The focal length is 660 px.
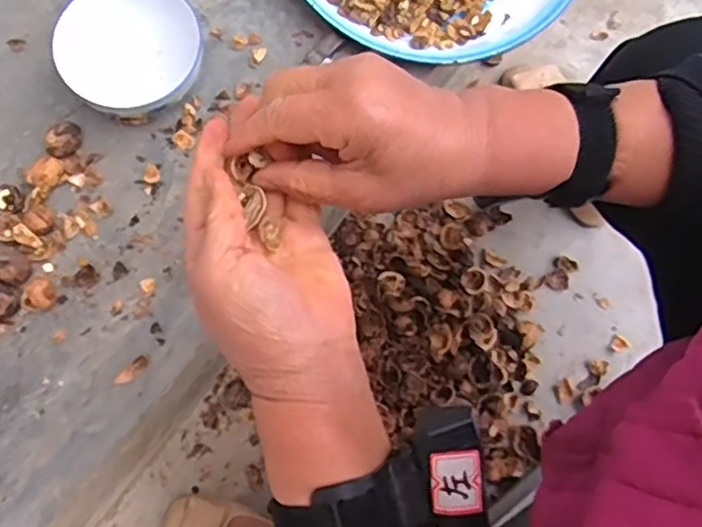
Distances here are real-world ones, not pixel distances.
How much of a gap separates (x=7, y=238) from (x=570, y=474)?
20.73 inches

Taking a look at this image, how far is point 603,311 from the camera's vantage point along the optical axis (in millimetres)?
883

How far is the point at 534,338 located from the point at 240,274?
0.621m

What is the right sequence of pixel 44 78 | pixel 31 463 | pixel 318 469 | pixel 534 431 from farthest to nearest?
pixel 534 431, pixel 44 78, pixel 31 463, pixel 318 469

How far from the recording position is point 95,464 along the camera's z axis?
0.614m

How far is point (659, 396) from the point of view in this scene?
27.6 centimetres

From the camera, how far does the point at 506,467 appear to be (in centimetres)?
82.4

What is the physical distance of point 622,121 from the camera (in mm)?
349

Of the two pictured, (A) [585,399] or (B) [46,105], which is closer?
(B) [46,105]

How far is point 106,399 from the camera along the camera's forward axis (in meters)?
0.621

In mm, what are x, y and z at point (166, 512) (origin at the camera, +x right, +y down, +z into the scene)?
(-207, 275, 771)

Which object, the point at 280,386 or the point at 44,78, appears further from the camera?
the point at 44,78

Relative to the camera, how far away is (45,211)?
63.9 centimetres

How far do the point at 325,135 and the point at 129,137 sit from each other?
425 millimetres

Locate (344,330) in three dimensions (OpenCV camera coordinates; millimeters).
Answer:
(-4, 32, 338)

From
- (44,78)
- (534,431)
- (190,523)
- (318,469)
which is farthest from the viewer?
(534,431)

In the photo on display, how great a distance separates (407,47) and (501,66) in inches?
11.55

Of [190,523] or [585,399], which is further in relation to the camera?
[585,399]

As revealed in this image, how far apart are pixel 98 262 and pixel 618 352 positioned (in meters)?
0.641

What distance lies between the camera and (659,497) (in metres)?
0.234

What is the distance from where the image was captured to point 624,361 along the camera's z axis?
0.873 metres

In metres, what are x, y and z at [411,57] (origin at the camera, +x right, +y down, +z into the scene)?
(0.063, -0.219, 0.684)

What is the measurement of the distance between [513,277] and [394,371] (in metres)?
0.206
